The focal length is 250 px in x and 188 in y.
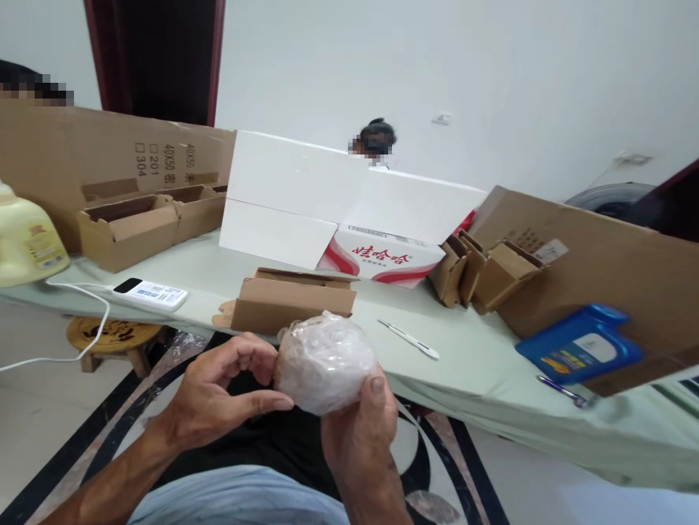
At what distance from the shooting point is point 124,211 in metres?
0.516

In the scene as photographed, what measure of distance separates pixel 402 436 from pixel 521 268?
812 mm

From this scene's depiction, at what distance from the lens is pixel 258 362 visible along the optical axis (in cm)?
24.4

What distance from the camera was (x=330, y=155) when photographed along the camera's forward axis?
0.627 m

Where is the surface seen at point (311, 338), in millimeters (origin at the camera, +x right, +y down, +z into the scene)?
(-35, 95, 234)

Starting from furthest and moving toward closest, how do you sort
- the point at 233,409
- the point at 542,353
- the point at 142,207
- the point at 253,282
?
the point at 542,353 > the point at 142,207 > the point at 253,282 > the point at 233,409

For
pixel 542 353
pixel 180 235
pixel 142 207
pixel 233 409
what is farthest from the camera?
pixel 542 353

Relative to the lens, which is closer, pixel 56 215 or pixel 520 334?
pixel 56 215

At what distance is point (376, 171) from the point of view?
70.2 cm

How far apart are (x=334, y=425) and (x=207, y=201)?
769mm

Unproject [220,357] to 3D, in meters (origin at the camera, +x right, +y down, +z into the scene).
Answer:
(-0.111, 0.112, 0.197)

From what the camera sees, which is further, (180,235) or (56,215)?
(180,235)

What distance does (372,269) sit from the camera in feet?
2.858

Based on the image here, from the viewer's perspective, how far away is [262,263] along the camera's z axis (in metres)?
0.787

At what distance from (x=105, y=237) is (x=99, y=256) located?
0.098 m

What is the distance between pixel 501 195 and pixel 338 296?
3.520 ft

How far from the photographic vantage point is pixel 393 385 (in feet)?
2.275

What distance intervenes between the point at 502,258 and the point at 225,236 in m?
0.844

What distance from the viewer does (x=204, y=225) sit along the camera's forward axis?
30.52 inches

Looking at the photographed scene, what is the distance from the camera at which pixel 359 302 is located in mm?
759

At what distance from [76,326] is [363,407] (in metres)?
0.848

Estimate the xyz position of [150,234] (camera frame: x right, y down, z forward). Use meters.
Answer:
(-0.493, -0.095, 0.518)
